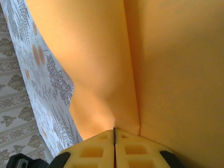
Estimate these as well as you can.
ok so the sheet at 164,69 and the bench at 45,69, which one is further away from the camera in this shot the bench
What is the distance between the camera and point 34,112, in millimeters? 546 mm
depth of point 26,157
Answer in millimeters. 145 mm
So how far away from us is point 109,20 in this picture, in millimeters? 63 mm
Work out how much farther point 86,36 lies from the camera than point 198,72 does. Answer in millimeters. 24 mm
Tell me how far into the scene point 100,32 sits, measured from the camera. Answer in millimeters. 66 mm
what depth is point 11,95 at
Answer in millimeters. 547 mm
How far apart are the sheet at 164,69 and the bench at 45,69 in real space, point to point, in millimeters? 204 mm
